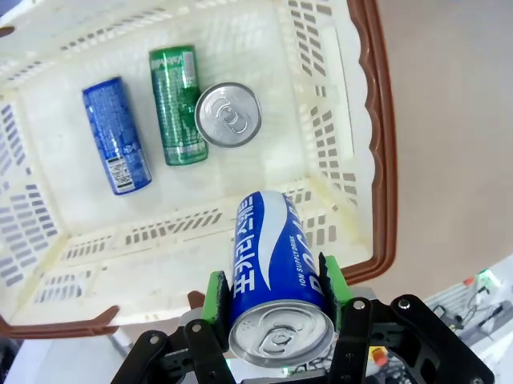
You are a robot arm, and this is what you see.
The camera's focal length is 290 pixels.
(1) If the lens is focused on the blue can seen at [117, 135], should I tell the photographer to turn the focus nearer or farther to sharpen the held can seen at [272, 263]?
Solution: nearer
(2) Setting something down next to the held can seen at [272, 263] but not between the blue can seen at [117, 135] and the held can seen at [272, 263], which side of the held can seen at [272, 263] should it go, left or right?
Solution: right
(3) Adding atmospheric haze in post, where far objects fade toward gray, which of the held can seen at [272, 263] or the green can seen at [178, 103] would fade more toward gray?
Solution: the green can
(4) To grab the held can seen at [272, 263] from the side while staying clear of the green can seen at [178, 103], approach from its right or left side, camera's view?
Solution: right
